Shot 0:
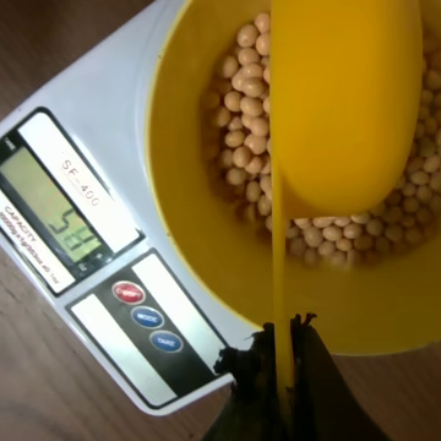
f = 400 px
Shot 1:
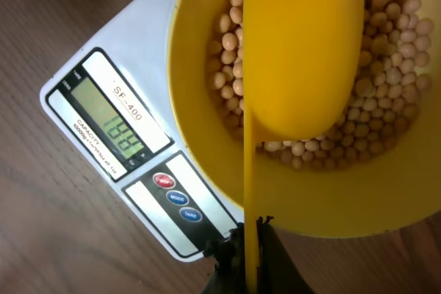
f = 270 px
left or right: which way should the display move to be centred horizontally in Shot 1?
right
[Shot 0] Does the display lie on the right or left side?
left
